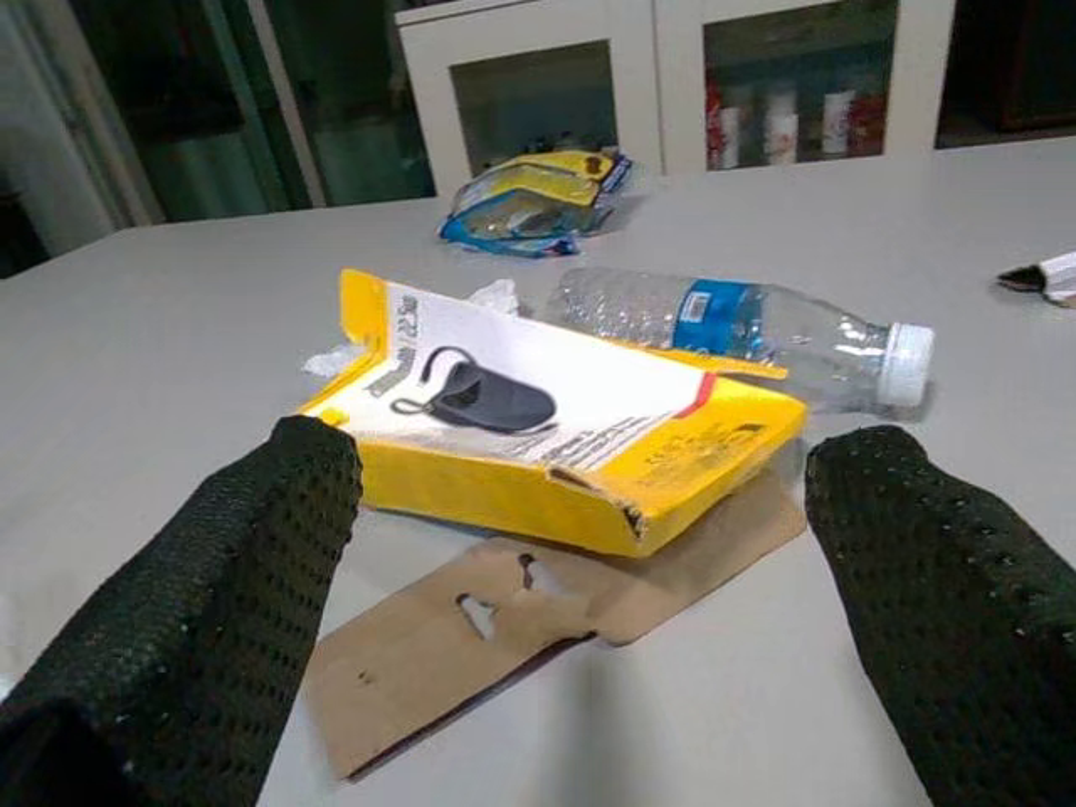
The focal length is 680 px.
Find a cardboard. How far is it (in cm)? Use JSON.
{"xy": [409, 663], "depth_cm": 19.2}
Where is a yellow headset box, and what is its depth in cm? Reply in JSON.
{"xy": [648, 436], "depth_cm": 22.6}
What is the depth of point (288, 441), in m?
0.09
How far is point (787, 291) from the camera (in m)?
0.27
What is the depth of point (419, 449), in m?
0.22
